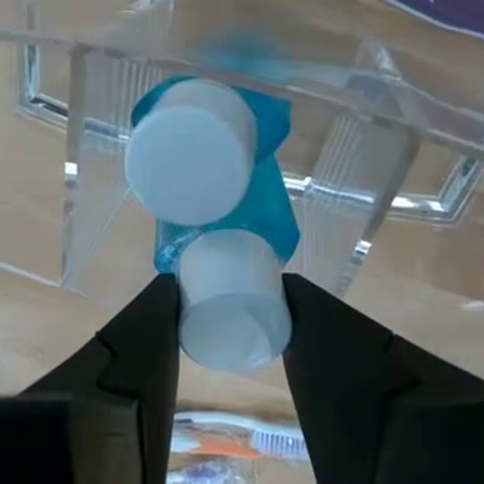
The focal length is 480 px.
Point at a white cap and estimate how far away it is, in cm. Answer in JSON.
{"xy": [193, 142], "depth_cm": 8.3}
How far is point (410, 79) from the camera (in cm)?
15.6
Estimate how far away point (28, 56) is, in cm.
18.0
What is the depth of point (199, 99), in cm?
8.2
